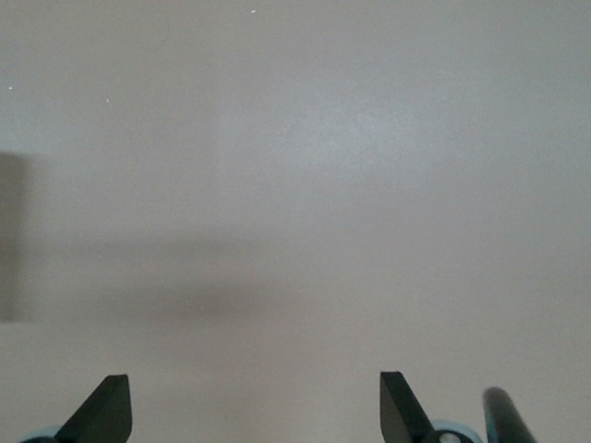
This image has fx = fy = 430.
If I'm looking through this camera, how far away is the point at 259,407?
650 mm.

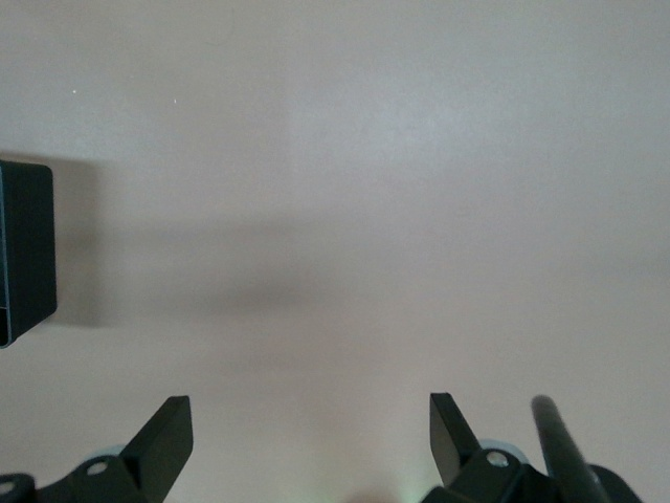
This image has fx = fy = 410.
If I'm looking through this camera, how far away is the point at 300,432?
655 mm.

